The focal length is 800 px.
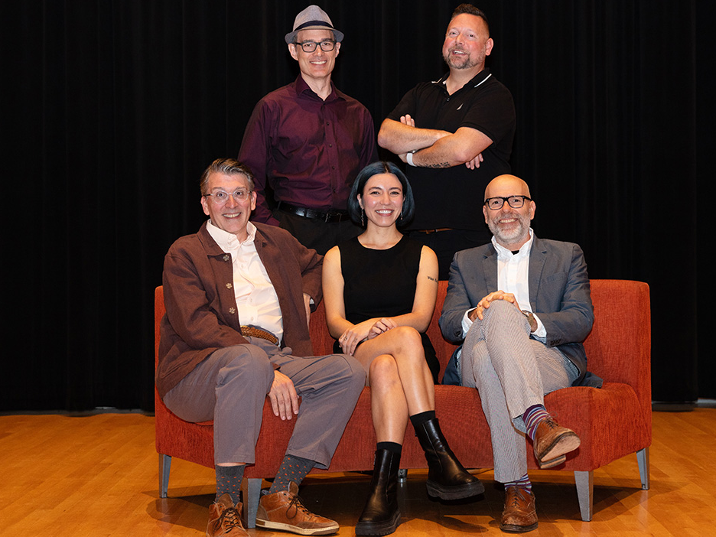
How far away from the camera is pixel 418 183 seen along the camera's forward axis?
339 centimetres

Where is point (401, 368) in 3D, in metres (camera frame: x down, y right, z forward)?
(0.33, 0.14, 2.63)

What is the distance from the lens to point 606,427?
2.65 m

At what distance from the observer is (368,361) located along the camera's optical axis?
2.71 m

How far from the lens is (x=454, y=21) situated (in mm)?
3366

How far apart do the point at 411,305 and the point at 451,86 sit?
1074mm

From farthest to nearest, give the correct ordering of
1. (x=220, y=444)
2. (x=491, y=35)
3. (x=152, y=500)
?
(x=491, y=35) > (x=152, y=500) > (x=220, y=444)

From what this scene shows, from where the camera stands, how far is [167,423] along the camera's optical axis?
287 centimetres

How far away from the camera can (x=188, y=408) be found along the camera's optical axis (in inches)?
104

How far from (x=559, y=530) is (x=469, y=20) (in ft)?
6.74

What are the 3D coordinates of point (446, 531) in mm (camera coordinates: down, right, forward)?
(832, 280, 2516)

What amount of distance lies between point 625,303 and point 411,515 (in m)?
1.12

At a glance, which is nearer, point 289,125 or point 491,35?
point 289,125

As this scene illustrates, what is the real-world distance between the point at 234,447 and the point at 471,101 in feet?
5.85

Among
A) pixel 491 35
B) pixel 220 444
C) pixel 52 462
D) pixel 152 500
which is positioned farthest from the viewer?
pixel 491 35

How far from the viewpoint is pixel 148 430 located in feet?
14.3

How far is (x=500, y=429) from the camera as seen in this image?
8.30ft

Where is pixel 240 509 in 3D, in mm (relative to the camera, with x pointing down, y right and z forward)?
(743, -361, 2466)

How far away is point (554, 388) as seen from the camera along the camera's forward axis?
266 centimetres

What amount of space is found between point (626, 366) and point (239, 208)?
5.05 feet

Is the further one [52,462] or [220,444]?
[52,462]

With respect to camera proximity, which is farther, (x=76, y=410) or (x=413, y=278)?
(x=76, y=410)

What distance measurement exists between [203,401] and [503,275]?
1171 mm
